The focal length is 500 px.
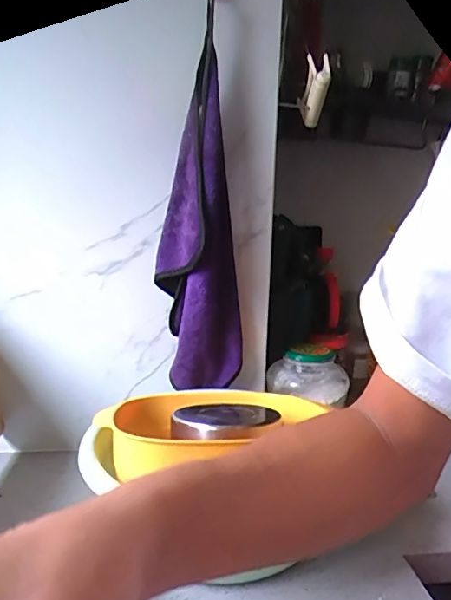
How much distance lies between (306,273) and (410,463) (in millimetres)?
642

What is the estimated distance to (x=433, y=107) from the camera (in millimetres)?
949

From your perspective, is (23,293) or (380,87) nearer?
(23,293)

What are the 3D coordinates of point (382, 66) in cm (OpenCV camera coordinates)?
(30.2, -45.1, 96.5)

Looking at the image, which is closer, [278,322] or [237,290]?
[237,290]

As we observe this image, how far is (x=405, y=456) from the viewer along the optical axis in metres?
0.332

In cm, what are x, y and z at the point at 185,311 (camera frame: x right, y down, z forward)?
(-5.4, 1.6, 66.5)

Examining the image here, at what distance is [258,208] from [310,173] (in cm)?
37.9

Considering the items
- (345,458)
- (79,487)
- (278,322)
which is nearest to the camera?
(345,458)

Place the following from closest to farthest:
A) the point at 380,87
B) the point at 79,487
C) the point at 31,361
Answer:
1. the point at 79,487
2. the point at 31,361
3. the point at 380,87

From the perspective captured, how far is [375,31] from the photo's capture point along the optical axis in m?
0.936

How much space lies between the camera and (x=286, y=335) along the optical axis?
0.877m

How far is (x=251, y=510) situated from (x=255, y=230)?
514 millimetres

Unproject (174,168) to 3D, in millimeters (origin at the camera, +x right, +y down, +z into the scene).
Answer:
(-71, -184, 697)

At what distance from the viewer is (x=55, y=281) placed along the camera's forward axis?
67.8cm

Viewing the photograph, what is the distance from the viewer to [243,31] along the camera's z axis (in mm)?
681

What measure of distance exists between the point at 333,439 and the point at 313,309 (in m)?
0.631

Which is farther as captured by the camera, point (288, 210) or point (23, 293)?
point (288, 210)

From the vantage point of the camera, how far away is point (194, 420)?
1.829 feet

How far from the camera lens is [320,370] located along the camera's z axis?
0.776 meters

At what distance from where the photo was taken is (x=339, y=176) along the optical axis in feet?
3.658

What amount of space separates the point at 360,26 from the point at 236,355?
65.6 cm

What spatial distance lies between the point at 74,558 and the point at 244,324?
1.869ft
